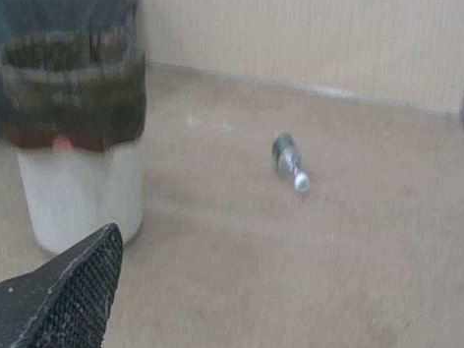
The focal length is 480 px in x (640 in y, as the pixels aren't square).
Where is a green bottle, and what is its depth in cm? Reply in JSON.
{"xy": [291, 163], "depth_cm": 104.2}
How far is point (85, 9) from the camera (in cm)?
133.3
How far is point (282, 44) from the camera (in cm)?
155.2
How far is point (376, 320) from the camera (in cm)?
71.8
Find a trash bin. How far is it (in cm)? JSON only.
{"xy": [73, 140], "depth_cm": 69.9}
